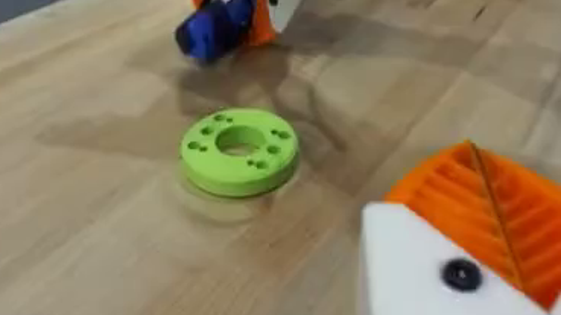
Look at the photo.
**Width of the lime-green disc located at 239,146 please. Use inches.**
about 3.5 inches

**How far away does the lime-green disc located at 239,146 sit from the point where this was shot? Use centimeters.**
about 45.0 centimeters

